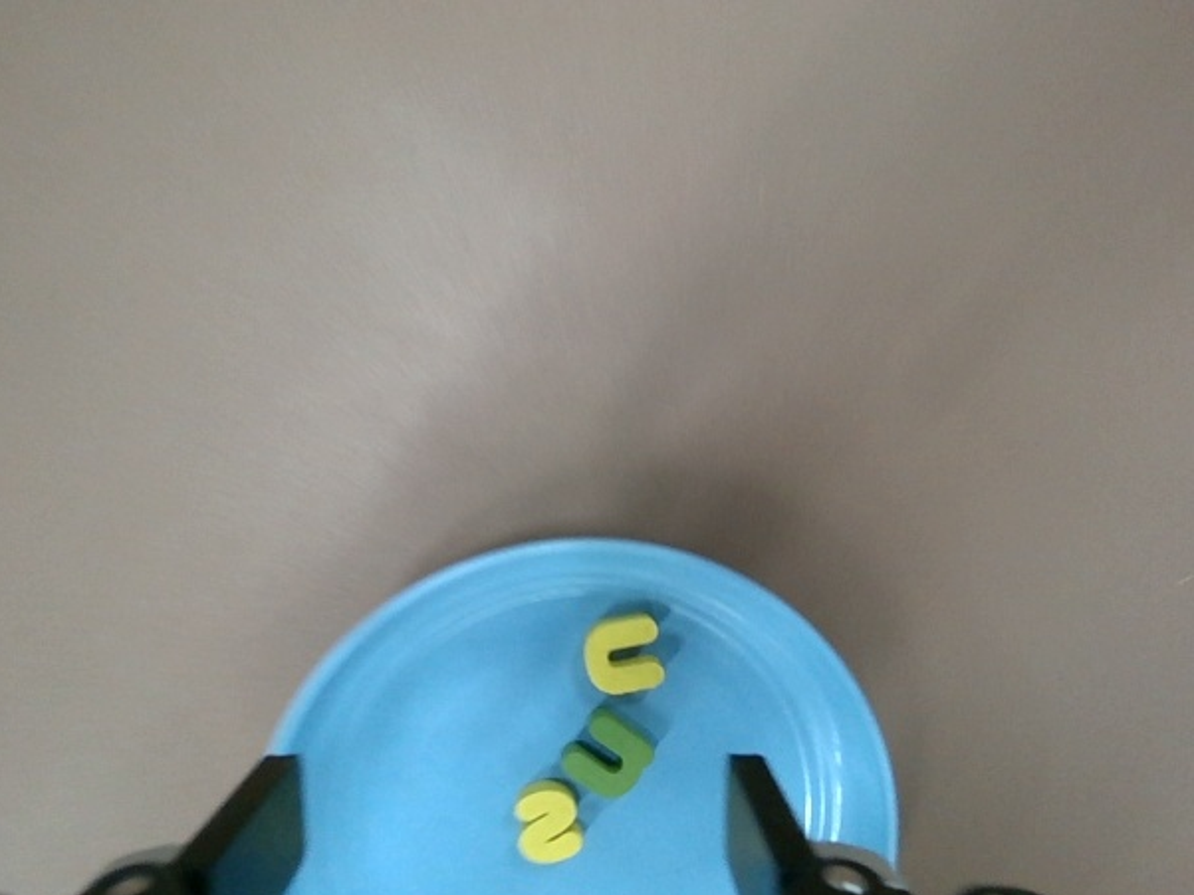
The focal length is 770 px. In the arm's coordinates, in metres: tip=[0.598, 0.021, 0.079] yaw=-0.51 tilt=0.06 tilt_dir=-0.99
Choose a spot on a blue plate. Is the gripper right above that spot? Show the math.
Blue plate: at (447, 705)
Where the gripper would land: (519, 654)
Error right in the picture ≈ -0.023 m
Error up in the picture ≈ -0.016 m
Picture right, in the arm's axes = (cos(yaw), sin(yaw)) = (cos(-0.51), sin(-0.51)) = (0.873, -0.488)
Picture up, in the arm's axes = (-sin(yaw), cos(yaw)) = (0.488, 0.873)
Move = error right * picture right + error up * picture up = -0.023 * (0.873, -0.488) + (-0.016) * (0.488, 0.873) = (-0.028, -0.003) m
New position = tip + move = (0.598, 0.021) + (-0.028, -0.003) = (0.570, 0.018) m
Length of the move = sqrt((-0.028)^2 + (-0.003)^2) = 0.028 m
Lined up (within 0.02 m)? 0.028 >= 0.02, so no
